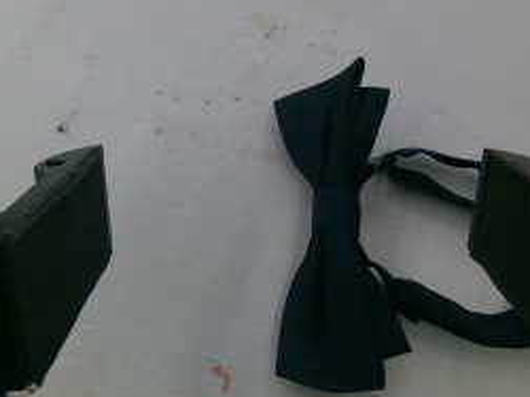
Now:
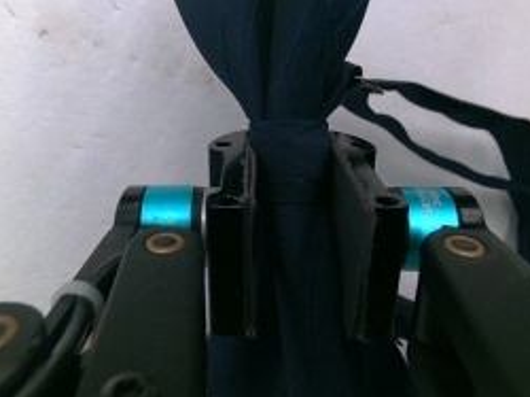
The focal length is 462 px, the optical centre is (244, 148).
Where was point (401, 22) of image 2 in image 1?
[403, 114]
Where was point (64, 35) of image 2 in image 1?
[171, 132]
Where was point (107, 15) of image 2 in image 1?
[199, 119]
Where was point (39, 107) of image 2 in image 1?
[153, 179]
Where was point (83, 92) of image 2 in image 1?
[183, 168]
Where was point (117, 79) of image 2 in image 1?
[206, 159]
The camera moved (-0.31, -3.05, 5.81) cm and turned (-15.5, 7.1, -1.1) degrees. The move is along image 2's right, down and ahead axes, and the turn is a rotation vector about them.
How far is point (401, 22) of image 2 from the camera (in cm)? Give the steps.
Match in image 1: (403, 114)
Lens distortion: small
Without the rotation = (403, 114) rotated by (15.5, -7.1, 1.1) degrees = (350, -11)
Shift in x = 350 − 401 = -51 px
Pixels from centre = 350 − 244 = 106 px
Depth = (focal length × move right − pixels from centre × move ahead) / shift = (462 × (-0.31) − 106 × 5.81) / (-51) = (-143.22 − 615.86) / (-51) = -759.08 / (-51) = 14.9 cm
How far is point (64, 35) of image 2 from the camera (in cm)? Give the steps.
Match in image 1: (171, 132)
Lens distortion: small
Without the rotation = (171, 132) rotated by (15.5, -7.1, 1.1) degrees = (107, -2)
Shift in x = 107 − 64 = 43 px
Pixels from centre = 107 − 244 = -137 px
Depth = (focal length × move right − pixels from centre × move ahead) / shift = (462 × (-0.31) − (-137) × 5.81) / 43 = (-143.22 − (-795.97)) / 43 = 652.75 / 43 = 15.2 cm
